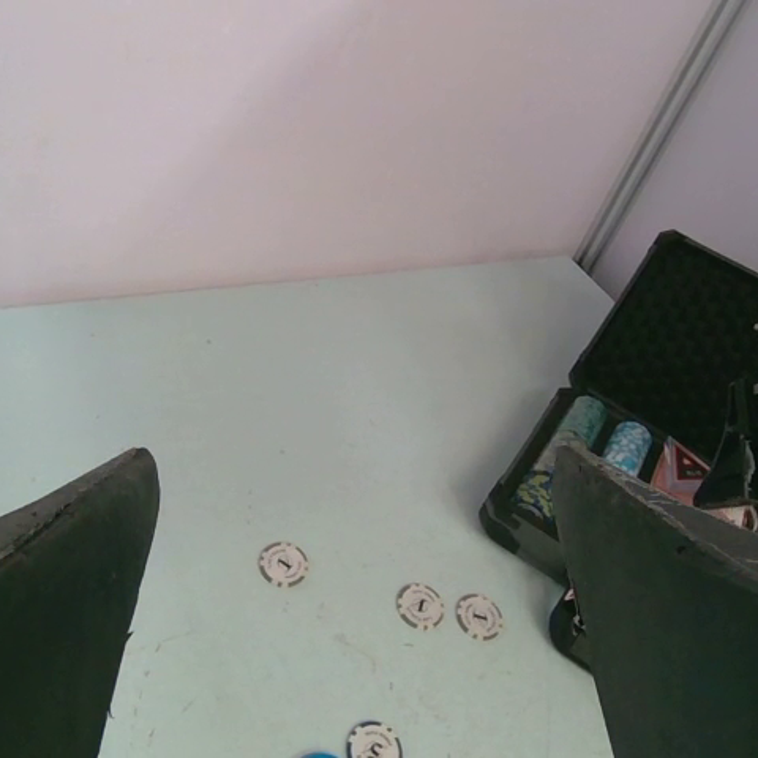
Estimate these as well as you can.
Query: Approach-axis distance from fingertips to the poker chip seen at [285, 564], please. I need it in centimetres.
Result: 16.2 centimetres
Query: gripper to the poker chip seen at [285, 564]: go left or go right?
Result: left
